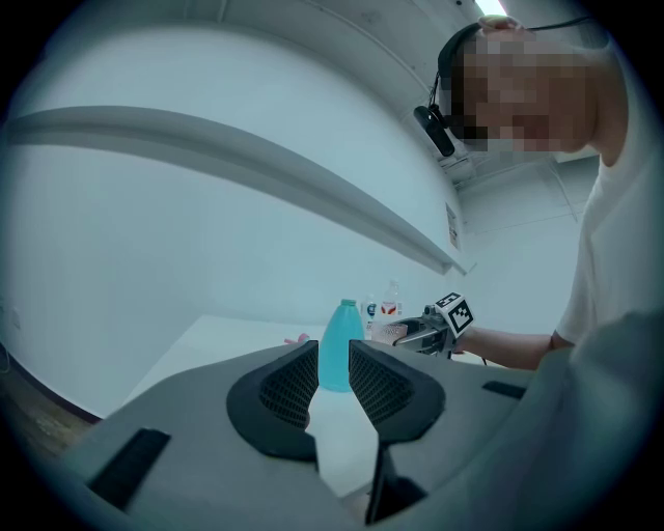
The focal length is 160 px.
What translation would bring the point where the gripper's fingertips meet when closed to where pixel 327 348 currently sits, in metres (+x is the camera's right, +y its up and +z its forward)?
(-0.016, -0.076, 0.114)

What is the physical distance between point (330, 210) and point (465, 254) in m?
2.274

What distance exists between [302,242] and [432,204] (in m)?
1.383

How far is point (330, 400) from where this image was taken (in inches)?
6.81

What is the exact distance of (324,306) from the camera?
794mm

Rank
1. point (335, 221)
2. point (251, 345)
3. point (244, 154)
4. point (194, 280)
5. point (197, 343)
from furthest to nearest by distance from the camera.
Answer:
point (335, 221), point (244, 154), point (194, 280), point (251, 345), point (197, 343)

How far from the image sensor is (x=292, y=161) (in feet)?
2.153

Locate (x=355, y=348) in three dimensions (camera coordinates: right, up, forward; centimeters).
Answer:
(1.6, -5.9, 10.1)

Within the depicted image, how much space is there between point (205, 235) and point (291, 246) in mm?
378

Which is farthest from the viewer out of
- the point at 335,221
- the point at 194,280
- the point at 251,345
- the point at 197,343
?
the point at 335,221

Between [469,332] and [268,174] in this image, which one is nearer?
[469,332]

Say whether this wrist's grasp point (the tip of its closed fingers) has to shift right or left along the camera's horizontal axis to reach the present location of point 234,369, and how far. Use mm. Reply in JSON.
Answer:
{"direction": "left", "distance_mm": 57}

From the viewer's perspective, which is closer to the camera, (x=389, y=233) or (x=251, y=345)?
(x=251, y=345)

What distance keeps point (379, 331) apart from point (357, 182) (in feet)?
2.554

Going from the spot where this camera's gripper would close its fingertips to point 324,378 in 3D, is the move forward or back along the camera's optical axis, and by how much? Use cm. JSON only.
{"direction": "forward", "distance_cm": 9.8}

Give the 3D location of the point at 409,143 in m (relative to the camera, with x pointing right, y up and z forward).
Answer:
(0.818, 1.299, 1.330)

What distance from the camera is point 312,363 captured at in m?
0.099

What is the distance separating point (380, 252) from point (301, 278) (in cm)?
60.3

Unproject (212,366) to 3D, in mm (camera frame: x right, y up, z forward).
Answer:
(-63, -54, 61)

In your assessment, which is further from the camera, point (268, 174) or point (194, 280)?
point (268, 174)

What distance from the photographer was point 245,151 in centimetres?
59.4

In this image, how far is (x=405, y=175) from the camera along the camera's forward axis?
3.716 ft

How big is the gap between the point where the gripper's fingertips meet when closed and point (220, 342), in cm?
33.5

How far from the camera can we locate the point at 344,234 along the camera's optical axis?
36.15 inches

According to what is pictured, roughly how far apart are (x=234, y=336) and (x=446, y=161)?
9.824 ft

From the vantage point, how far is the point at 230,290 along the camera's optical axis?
22.49 inches

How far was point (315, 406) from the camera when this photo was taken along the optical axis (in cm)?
15.8
